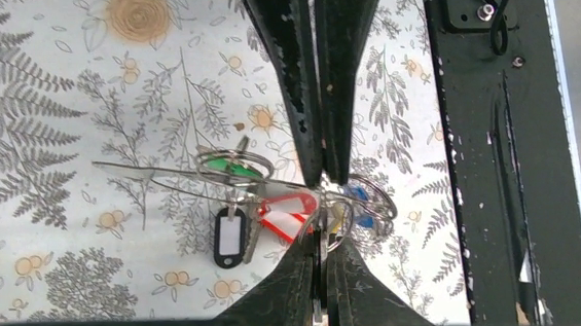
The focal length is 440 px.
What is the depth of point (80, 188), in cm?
30.9
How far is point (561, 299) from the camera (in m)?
0.388
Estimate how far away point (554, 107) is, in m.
0.406
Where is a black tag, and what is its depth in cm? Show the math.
Pixel: (229, 242)
Endpoints: (229, 268), (231, 216)
Size in pixels = √((231 - 229)² + (268 - 216)²) = 52 px
Actual size ≈ 3.8 cm
Depth = focal length · actual size / size in pixels = 440 · 3.8 / 52 = 32.2 cm
